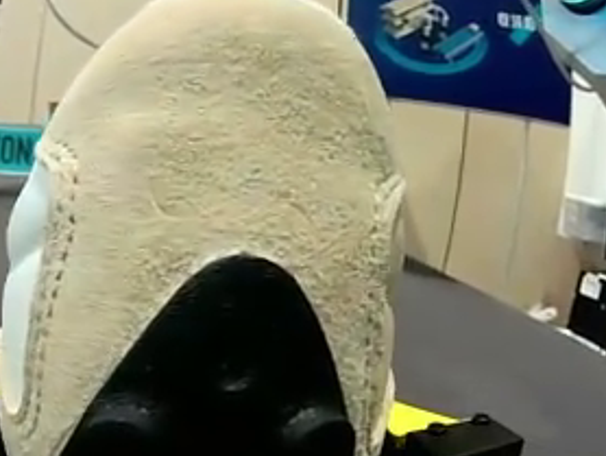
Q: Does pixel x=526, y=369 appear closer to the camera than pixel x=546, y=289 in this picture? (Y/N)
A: Y
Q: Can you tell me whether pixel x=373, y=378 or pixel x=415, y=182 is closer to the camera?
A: pixel x=373, y=378
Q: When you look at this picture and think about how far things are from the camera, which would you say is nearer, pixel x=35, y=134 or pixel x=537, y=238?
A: pixel x=35, y=134
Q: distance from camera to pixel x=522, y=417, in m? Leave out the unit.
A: 0.20
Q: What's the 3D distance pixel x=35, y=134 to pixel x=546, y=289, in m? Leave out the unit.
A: 2.94
